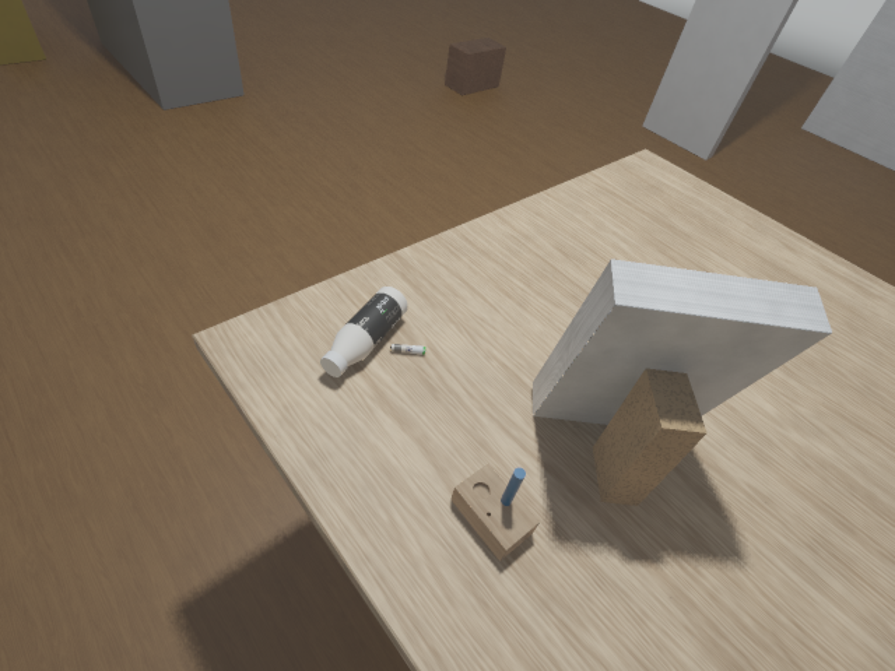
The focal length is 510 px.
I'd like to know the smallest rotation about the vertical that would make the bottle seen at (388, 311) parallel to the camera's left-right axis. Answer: 62°.
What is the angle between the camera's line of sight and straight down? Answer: 43°.
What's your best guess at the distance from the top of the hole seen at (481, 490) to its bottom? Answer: 0.6 cm.
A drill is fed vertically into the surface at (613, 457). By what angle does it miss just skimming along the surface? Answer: 0°.
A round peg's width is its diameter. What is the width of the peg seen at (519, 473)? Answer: 1.1 cm.
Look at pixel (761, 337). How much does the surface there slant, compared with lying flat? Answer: 77°.
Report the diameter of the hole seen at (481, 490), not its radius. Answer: 1.8 cm.
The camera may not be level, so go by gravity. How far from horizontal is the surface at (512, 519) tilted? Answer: 0°.
